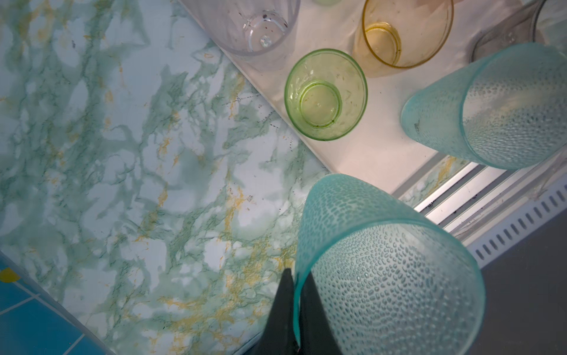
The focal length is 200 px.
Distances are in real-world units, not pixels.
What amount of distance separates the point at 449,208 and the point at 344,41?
0.248m

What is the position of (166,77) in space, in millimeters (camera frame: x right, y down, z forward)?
(-170, -106, 258)

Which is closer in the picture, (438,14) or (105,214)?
(438,14)

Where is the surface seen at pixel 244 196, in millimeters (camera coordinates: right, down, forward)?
(-72, 43, 281)

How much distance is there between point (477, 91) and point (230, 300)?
377mm

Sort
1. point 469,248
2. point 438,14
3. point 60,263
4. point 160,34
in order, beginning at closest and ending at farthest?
point 438,14 < point 160,34 < point 469,248 < point 60,263

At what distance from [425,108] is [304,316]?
0.197 m

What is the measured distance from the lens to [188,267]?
304 millimetres

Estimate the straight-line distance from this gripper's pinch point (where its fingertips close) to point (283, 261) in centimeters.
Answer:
21.8

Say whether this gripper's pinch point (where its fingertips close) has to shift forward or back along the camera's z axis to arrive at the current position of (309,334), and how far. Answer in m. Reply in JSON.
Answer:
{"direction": "back", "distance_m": 0.035}

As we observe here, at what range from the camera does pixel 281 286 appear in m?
0.080

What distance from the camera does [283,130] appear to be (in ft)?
0.867

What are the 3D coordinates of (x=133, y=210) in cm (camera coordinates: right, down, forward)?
(-24.0, 6.4, 29.2)

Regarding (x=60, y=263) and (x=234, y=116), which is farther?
(x=60, y=263)

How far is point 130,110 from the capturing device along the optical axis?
26.8 cm

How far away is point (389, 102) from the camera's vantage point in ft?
0.818

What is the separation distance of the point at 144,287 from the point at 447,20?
49.2 cm

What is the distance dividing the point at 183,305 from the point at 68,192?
232mm

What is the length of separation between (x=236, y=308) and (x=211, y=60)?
340mm

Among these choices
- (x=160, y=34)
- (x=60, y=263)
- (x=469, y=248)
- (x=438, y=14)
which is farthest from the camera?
(x=60, y=263)

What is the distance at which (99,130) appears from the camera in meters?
0.274

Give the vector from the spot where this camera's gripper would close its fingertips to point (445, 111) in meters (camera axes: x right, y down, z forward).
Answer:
(0.118, -0.089, 0.063)

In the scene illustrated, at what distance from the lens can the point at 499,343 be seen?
0.983 feet

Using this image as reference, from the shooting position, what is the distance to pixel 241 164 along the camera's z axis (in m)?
0.273

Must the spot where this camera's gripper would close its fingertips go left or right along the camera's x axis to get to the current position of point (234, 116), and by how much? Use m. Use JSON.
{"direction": "left", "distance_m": 0.080}

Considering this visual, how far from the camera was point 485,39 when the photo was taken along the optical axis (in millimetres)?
215

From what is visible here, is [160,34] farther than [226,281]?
No
